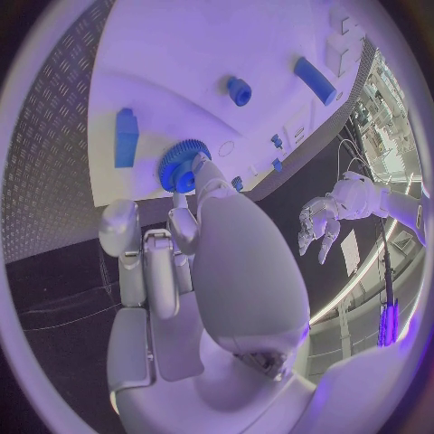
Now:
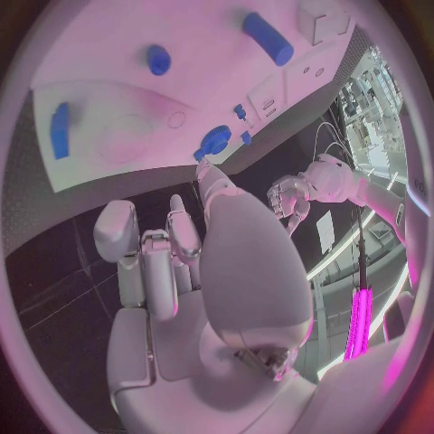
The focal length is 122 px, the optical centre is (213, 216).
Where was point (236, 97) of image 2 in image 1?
[276, 127]
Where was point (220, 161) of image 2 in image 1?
[250, 188]
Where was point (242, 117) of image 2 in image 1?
[279, 146]
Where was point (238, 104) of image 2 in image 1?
[275, 134]
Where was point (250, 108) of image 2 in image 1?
[284, 136]
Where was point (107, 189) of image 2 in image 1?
[148, 210]
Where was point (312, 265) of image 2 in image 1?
[338, 290]
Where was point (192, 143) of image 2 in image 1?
[233, 170]
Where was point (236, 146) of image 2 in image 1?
[266, 173]
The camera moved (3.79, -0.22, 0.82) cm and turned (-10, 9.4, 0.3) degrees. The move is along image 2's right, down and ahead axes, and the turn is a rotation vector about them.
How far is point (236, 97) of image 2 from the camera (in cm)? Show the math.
Match in image 1: (276, 127)
Lens distortion: too large to triangulate
Depth ~ 14.1 cm
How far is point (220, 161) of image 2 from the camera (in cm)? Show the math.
Match in image 1: (250, 188)
Lens distortion: too large to triangulate
Depth ~ 36.5 cm
